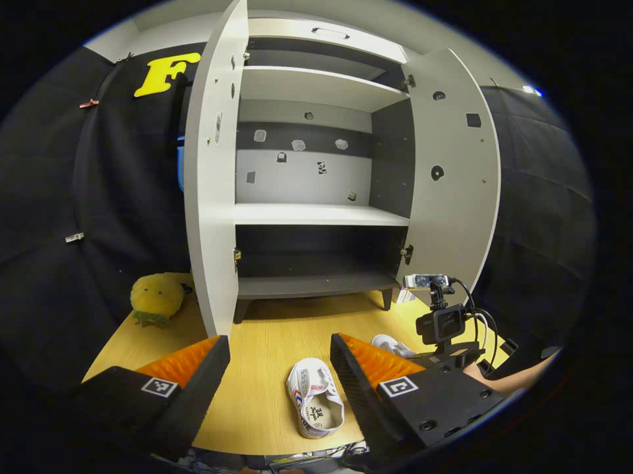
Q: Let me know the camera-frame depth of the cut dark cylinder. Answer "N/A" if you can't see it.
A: N/A
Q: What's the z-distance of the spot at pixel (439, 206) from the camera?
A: About 17.4 inches
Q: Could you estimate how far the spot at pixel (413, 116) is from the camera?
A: About 18.5 inches
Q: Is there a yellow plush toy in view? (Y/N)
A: Y
